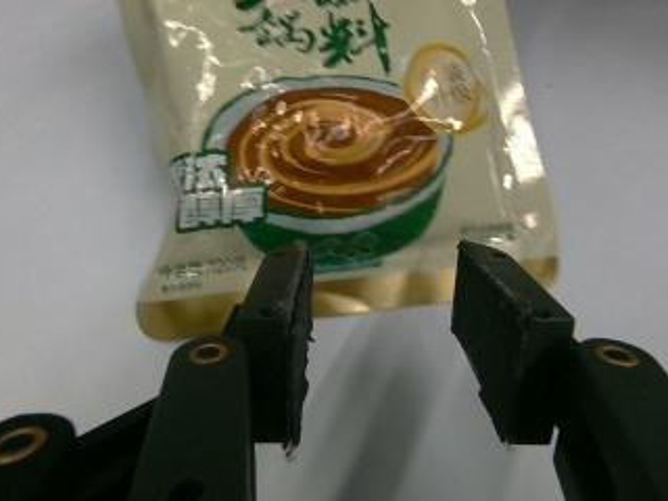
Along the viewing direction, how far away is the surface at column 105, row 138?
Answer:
17.7 cm
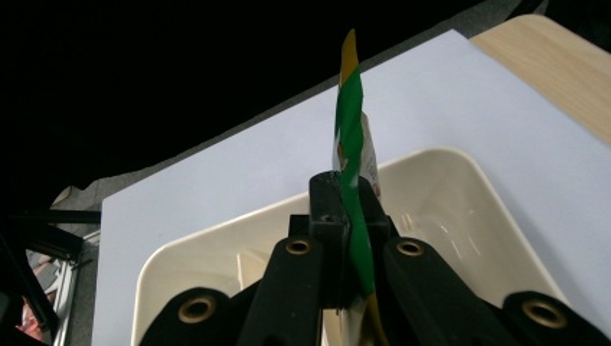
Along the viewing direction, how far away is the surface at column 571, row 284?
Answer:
21.4 cm
